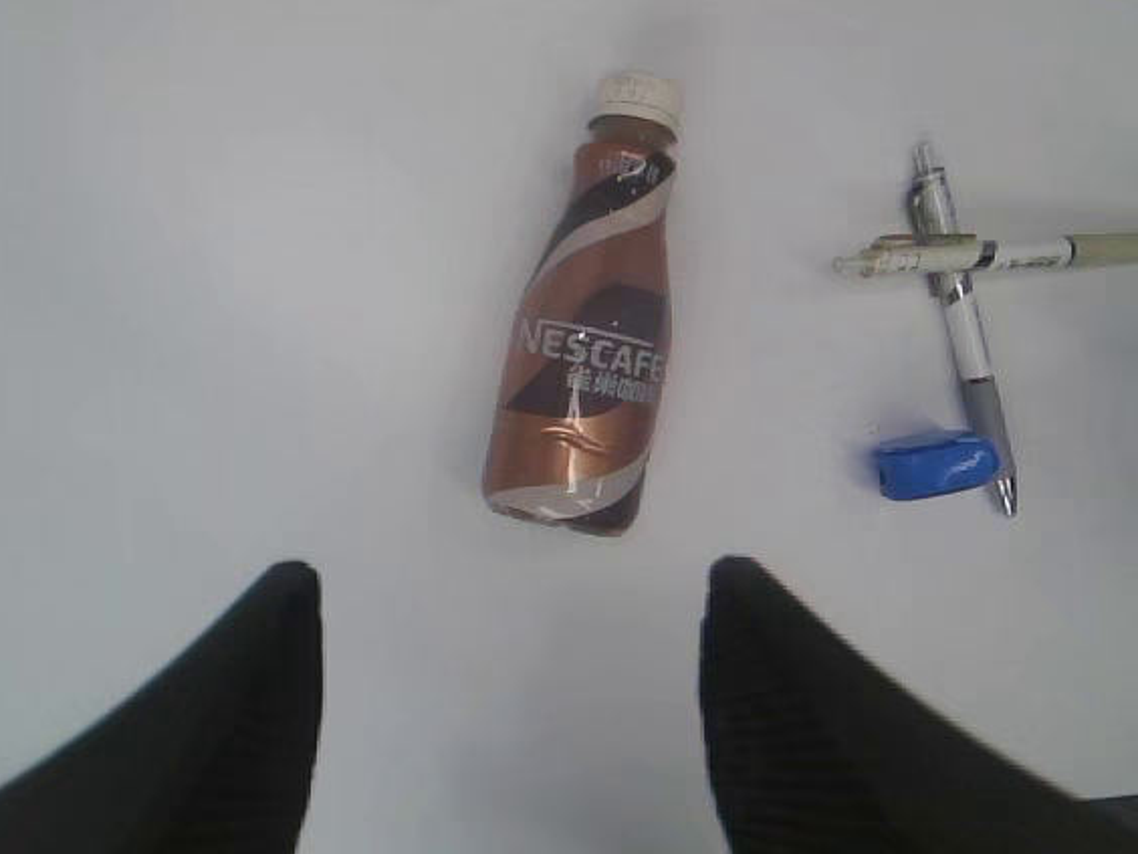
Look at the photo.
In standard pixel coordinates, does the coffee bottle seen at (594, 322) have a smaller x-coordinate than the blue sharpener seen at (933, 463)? yes
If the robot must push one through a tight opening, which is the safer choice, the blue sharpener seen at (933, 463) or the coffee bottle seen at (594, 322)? the blue sharpener
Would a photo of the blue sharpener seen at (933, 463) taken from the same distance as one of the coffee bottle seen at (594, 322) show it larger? no
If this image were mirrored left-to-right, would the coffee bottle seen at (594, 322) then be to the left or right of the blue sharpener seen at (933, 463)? right
